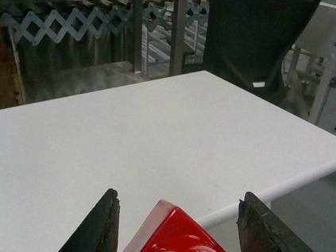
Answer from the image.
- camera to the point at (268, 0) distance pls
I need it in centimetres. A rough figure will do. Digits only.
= 121
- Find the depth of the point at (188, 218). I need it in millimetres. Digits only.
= 92
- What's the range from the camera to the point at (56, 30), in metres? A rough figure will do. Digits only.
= 1.65
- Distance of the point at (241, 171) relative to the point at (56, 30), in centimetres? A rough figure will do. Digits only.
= 142
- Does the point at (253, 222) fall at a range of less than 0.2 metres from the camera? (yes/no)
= yes
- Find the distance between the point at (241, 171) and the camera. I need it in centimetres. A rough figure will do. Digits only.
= 57
